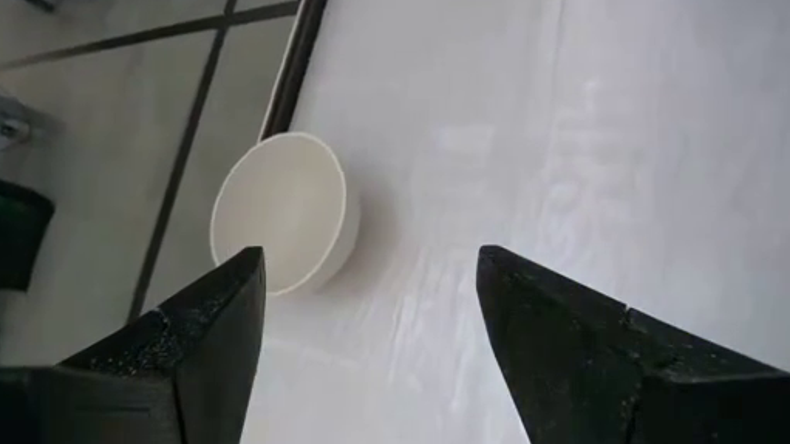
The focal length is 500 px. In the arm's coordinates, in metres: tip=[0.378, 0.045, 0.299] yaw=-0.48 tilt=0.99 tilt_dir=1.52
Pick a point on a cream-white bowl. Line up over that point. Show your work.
Cream-white bowl: pixel (283, 217)
Going straight down, the gripper lands at: (587, 401)
Offset right in the picture ≈ -0.229 m
Offset up in the picture ≈ 0.178 m
Picture right, in the arm's axes = (cos(yaw), sin(yaw)) = (cos(-0.48), sin(-0.48)) = (0.887, -0.462)
Picture up, in the arm's axes = (-sin(yaw), cos(yaw)) = (0.462, 0.887)
Move = offset right × picture right + offset up × picture up = -0.229 × (0.887, -0.462) + 0.178 × (0.462, 0.887) = (-0.121, 0.264) m
New position = tip + move = (0.378, 0.045) + (-0.121, 0.264) = (0.257, 0.309) m
Length of the move = √((-0.121)² + 0.264²) = 0.290 m
Lined up already (within 0.02 m)? 0.290 ≥ 0.02, so no
